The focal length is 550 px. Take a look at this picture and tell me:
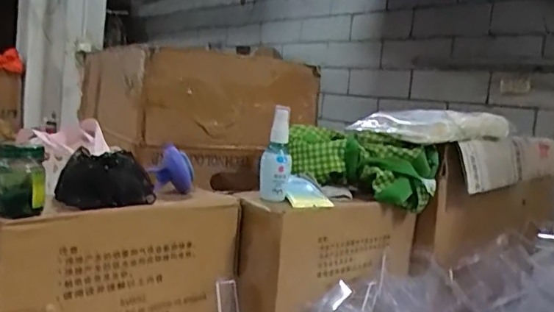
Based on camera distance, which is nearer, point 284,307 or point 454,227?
point 284,307

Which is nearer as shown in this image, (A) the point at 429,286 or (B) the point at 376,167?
(A) the point at 429,286

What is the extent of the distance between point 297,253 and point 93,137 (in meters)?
0.336

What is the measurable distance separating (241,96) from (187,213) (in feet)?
1.153

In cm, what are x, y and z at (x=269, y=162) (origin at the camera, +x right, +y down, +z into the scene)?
(-1.0, 0.8, 69.3)

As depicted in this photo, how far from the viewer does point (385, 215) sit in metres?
0.768

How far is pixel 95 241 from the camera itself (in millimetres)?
559

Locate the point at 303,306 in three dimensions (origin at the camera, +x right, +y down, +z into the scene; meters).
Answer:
(0.034, 0.192, 0.702)

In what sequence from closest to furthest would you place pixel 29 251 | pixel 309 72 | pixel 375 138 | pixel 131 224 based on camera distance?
pixel 29 251
pixel 131 224
pixel 375 138
pixel 309 72

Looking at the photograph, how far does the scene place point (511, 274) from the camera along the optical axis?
752 mm

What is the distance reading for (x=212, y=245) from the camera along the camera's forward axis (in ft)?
2.183

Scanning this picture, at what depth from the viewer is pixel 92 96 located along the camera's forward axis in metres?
1.122

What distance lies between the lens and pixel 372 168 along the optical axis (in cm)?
76.9

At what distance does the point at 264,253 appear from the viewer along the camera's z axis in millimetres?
661

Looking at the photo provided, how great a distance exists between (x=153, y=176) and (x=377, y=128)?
0.325 meters

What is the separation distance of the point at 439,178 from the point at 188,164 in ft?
1.214

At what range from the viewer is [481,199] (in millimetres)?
871

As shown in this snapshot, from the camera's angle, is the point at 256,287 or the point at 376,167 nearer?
the point at 256,287

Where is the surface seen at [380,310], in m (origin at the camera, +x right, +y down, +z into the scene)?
(0.138, 0.204, 0.727)

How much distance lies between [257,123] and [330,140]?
0.216m

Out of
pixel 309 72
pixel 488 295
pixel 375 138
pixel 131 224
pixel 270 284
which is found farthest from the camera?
pixel 309 72

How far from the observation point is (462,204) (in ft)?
2.748

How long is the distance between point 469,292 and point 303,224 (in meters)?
0.243
